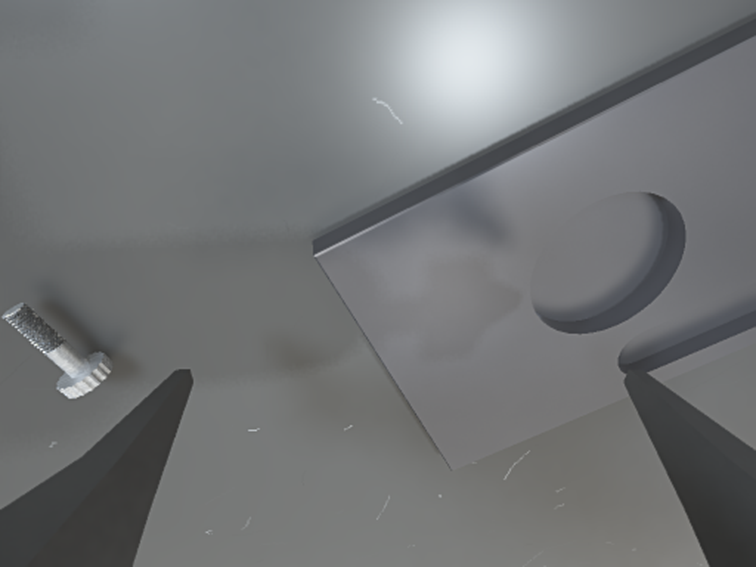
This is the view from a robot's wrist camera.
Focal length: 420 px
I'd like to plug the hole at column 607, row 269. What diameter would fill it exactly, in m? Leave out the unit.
0.05
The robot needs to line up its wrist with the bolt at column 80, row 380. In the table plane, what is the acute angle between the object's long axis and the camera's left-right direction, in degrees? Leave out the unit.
69
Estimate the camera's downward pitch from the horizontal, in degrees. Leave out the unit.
57
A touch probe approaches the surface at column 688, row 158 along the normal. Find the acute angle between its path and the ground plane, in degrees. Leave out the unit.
90
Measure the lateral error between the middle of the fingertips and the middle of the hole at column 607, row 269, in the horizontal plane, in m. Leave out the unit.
0.07
